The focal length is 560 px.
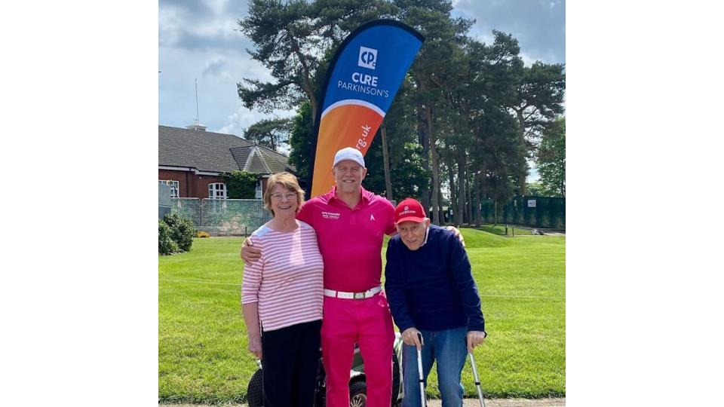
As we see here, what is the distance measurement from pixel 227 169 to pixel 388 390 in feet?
91.7

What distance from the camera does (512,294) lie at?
10.2 meters

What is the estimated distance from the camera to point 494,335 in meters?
7.10

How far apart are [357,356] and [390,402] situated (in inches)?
26.3

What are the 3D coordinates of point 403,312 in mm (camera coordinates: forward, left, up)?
(3143, -234, -608)

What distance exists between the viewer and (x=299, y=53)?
2547 centimetres

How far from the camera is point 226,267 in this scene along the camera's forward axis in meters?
13.2

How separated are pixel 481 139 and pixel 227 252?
56.7 feet

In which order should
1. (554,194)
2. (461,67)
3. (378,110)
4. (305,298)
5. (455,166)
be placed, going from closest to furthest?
(305,298) → (378,110) → (461,67) → (455,166) → (554,194)

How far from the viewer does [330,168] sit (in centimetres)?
482

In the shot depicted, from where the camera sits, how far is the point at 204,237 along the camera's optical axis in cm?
2256

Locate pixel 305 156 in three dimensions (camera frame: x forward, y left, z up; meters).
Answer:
(28.70, 2.86, 2.40)

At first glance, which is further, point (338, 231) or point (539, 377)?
point (539, 377)

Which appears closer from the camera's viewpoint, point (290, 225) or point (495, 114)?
point (290, 225)

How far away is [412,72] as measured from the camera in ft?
91.3

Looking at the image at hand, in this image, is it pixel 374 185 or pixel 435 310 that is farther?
pixel 374 185

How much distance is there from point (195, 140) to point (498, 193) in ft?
57.2

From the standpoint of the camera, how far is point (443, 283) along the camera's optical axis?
315 centimetres

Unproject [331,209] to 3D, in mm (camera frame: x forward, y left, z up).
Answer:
(3250, 176, -33)

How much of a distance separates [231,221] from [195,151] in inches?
301

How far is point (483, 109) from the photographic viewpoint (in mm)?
29594

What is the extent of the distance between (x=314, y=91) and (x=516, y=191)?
14933 mm

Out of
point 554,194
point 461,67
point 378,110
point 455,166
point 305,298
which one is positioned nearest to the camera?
point 305,298
